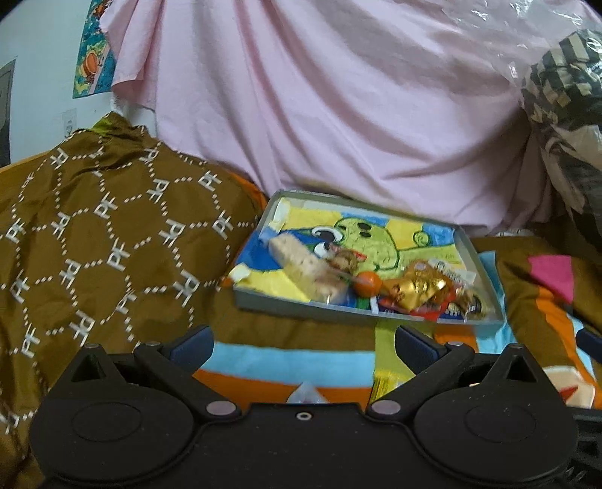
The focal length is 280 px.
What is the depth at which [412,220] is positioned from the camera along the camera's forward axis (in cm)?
49.5

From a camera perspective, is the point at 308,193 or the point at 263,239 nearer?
the point at 263,239

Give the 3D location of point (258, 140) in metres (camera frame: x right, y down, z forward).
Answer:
(-0.078, -0.205, 0.449)

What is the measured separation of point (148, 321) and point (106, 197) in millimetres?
181

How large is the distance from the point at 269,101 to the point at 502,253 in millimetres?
470

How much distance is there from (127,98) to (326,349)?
64.3 cm

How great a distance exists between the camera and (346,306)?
1.086 feet

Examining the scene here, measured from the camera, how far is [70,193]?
274mm

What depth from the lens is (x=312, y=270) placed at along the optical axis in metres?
0.350

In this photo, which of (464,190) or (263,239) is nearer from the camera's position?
(263,239)

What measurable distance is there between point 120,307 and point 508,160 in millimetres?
710

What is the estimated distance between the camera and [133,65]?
38.3 centimetres

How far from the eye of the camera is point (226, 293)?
1.170ft

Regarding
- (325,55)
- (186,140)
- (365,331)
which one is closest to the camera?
(365,331)

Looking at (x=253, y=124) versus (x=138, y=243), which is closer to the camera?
(x=138, y=243)

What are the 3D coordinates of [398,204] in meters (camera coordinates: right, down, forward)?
(0.166, -0.097, 0.471)

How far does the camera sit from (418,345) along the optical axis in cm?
10.3

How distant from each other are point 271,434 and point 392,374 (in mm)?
269

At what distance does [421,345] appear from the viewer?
0.100 m

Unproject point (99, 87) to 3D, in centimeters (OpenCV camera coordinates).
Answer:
(-52.2, -44.0, 47.2)

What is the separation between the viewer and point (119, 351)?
0.223 meters

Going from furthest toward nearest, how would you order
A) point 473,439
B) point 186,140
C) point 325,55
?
1. point 186,140
2. point 325,55
3. point 473,439

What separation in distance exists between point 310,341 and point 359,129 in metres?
0.360
